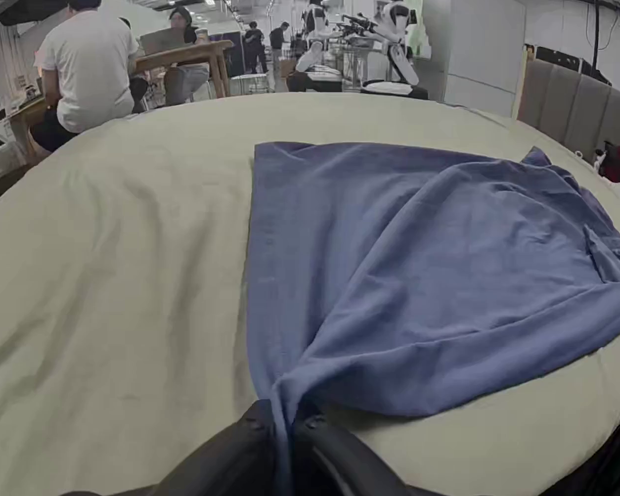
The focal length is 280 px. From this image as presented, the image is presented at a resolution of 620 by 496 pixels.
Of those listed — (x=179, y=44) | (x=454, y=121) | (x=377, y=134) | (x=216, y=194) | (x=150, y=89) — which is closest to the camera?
(x=216, y=194)

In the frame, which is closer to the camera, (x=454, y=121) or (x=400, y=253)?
(x=400, y=253)

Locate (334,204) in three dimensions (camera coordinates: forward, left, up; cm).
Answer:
(27.7, -2.4, 4.3)

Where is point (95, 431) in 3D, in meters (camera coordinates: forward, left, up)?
(0.107, 0.124, -0.105)

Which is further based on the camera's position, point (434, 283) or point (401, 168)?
point (401, 168)

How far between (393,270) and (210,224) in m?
0.17

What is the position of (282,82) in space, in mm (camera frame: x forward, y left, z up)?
(3617, 339, 2386)

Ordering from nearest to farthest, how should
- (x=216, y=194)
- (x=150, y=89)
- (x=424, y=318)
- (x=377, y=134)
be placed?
(x=424, y=318)
(x=216, y=194)
(x=377, y=134)
(x=150, y=89)

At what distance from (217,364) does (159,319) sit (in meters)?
0.06

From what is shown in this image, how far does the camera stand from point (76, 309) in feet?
0.57

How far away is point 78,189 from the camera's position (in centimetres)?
37.2

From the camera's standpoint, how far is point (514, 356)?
14.9cm

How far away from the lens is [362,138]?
496 mm

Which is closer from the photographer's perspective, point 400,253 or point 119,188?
point 400,253

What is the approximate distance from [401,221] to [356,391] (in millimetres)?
152

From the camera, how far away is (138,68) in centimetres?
132.0

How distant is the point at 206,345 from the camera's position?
6.46 inches

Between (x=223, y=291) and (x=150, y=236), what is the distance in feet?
0.39

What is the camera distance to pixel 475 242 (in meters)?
0.24

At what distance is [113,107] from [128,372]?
5.127ft

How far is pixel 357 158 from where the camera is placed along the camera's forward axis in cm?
35.1

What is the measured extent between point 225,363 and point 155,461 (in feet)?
0.24

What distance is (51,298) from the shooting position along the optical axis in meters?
0.18
